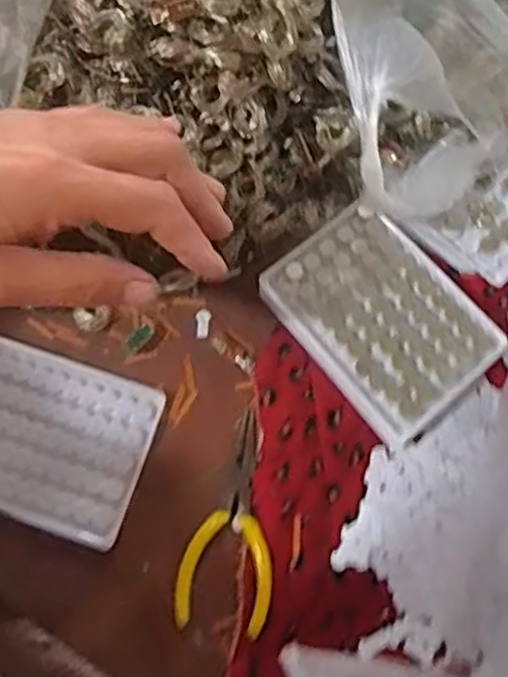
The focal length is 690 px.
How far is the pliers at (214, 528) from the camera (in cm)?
40.6
